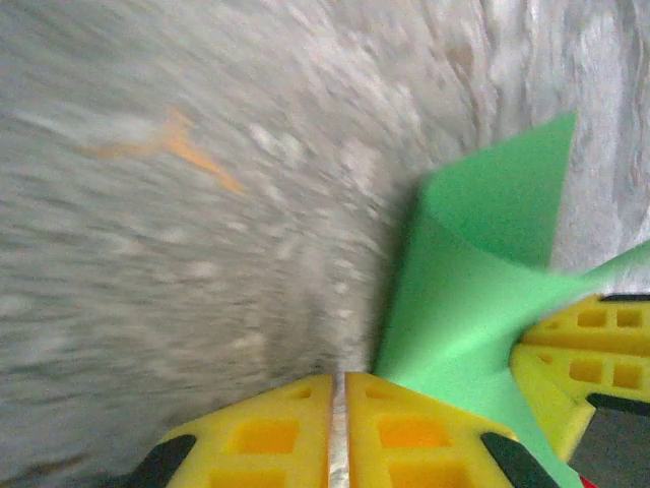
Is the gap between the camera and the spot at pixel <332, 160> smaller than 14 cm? Yes
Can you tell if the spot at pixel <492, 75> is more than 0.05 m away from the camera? Yes
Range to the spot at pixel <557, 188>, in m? 0.139 m
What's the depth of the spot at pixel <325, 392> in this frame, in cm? 7.8 cm
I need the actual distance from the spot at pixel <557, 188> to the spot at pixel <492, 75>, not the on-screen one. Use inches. 2.5 in
